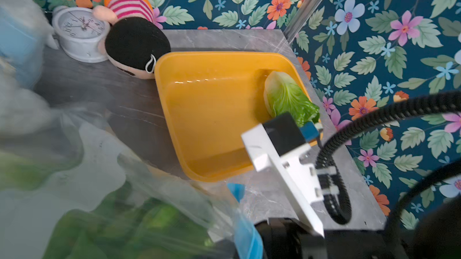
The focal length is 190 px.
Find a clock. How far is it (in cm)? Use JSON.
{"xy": [81, 31], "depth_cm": 33.4}
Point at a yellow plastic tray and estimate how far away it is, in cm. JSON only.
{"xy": [209, 85], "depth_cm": 46.0}
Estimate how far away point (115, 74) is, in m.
0.379
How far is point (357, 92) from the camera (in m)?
0.607
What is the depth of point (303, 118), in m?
0.415
